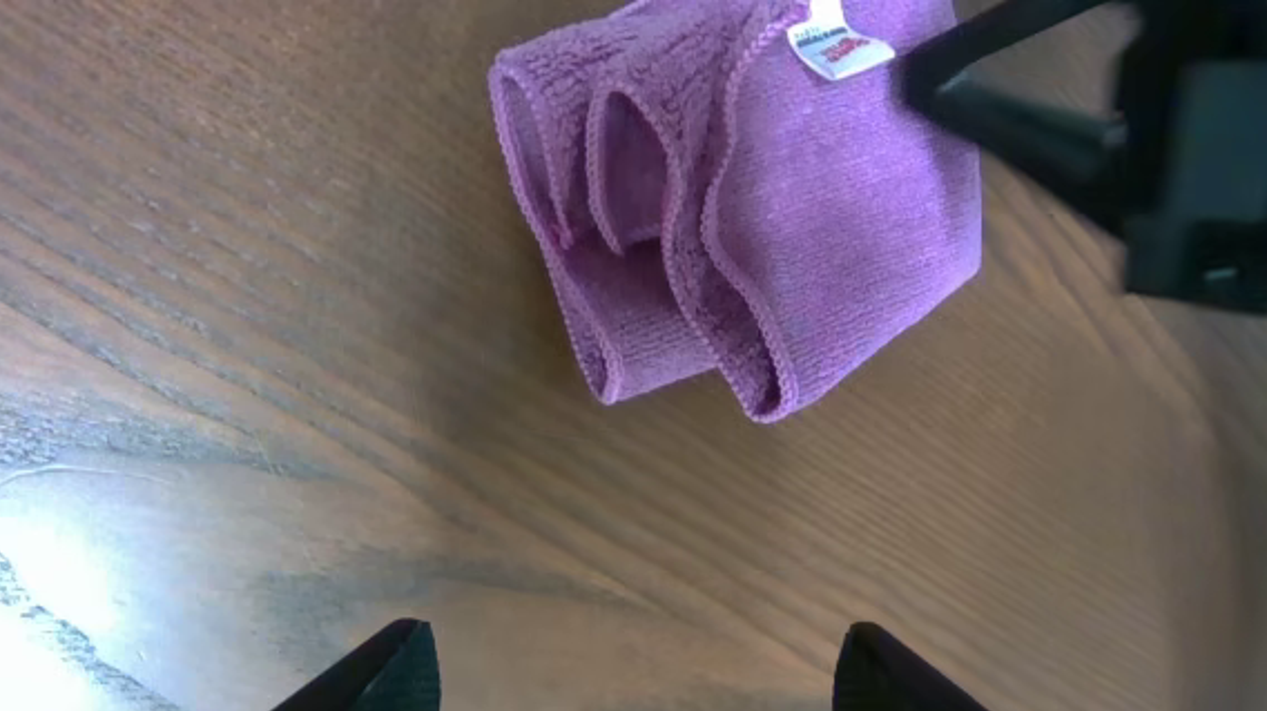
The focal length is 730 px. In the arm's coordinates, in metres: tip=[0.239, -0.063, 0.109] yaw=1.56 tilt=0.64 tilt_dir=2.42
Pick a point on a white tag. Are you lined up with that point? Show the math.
White tag: pixel (839, 54)
Spot straight below the gripper: (438, 523)
Offset right in the image: about 0.089 m
Offset up in the image: about 0.126 m
Image right, in the arm's axes = (cos(yaw), sin(yaw)) = (cos(1.56), sin(1.56)) = (0.011, 1.000)
Image up, in the arm's axes = (-sin(yaw), cos(yaw)) = (-1.000, 0.011)
Move = offset right * image right + offset up * image up = 0.089 * (0.011, 1.000) + 0.126 * (-1.000, 0.011) = (-0.125, 0.090) m
Target = tip + move = (0.239, -0.063) + (-0.125, 0.090) = (0.114, 0.027) m
Length of the move = sqrt((-0.125)^2 + 0.090^2) = 0.154 m
Lined up (within 0.02 m)? 0.154 >= 0.02, so no
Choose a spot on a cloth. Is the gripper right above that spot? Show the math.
Cloth: pixel (750, 203)
Spot straight below the gripper: (438, 523)
Offset right in the image: about 0.065 m
Offset up in the image: about 0.085 m
Image right, in the arm's axes = (cos(yaw), sin(yaw)) = (cos(1.56), sin(1.56)) = (0.011, 1.000)
Image up, in the arm's axes = (-sin(yaw), cos(yaw)) = (-1.000, 0.011)
Move = offset right * image right + offset up * image up = 0.065 * (0.011, 1.000) + 0.085 * (-1.000, 0.011) = (-0.084, 0.066) m
Target = tip + move = (0.239, -0.063) + (-0.084, 0.066) = (0.155, 0.003) m
Length of the move = sqrt((-0.084)^2 + 0.066^2) = 0.107 m
Lined up (within 0.02 m)? 0.107 >= 0.02, so no
